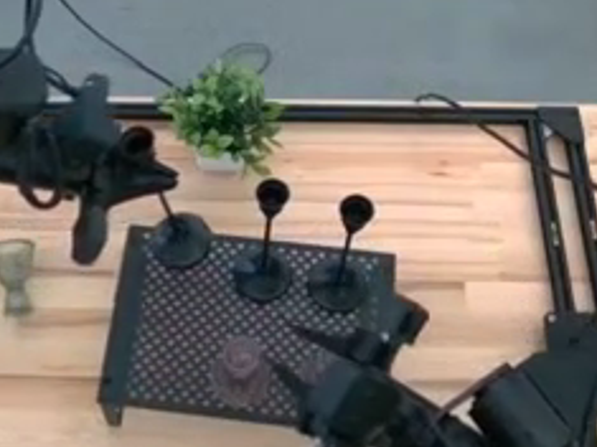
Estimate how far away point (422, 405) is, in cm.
63.1
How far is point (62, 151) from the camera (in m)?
0.689
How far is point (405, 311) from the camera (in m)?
0.646
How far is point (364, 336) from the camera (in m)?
0.664
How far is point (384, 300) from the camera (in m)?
0.653
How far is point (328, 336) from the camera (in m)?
0.689
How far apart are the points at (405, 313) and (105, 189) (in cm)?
28.1
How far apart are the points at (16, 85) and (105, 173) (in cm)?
12.5
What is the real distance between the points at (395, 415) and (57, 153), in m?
0.353
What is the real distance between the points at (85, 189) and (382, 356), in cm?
30.0
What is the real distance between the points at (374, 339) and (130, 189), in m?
0.268
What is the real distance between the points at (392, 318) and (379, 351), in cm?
3.9
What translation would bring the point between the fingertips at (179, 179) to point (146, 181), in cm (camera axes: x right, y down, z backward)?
-2.9, 0.4, 2.9
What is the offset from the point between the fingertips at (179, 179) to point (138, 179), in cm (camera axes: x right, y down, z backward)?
-3.6, 0.2, 3.3
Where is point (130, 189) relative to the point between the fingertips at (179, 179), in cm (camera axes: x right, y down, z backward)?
-4.5, 1.1, 1.7
